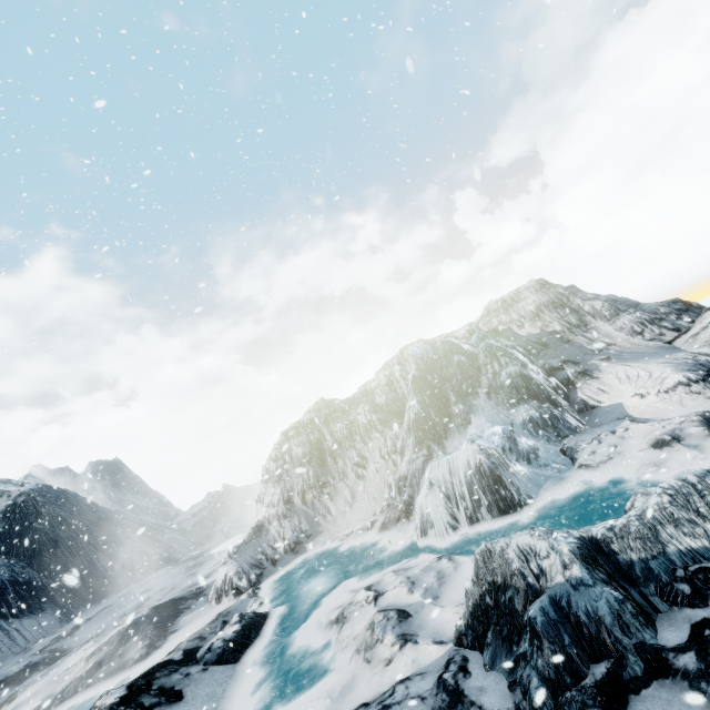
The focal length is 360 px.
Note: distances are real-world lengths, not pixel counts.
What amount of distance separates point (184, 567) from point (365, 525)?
1551 centimetres

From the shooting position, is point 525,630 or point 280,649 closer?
point 525,630

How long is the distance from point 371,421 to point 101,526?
27.0m

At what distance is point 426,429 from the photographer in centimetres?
1322

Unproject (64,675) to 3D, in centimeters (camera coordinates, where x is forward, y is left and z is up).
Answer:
(1159, 947, -1045)

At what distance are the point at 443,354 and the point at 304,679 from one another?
1256 centimetres

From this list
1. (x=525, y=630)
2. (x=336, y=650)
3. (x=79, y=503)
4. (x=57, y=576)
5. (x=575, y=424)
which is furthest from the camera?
(x=79, y=503)

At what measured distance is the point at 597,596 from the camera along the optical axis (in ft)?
10.8

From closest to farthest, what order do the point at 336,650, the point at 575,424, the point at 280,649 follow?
the point at 336,650, the point at 280,649, the point at 575,424

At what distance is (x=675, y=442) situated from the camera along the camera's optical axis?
22.8ft

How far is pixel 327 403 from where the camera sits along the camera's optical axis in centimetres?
1866

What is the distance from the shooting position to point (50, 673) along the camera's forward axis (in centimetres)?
1230

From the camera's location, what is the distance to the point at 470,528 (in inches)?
317

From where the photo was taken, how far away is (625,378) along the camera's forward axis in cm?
1114

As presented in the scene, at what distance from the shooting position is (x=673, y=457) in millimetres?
6656

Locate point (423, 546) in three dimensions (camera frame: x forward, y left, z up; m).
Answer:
(8.70, -1.67, -4.69)

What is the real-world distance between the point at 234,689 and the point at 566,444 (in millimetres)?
9151

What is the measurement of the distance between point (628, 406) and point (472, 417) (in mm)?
4438

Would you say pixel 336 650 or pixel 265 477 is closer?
pixel 336 650

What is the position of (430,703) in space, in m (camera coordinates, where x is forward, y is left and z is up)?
(3.86, -0.83, -3.79)

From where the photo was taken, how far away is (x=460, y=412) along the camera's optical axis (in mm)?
12969

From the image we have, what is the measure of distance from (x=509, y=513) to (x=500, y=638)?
409cm
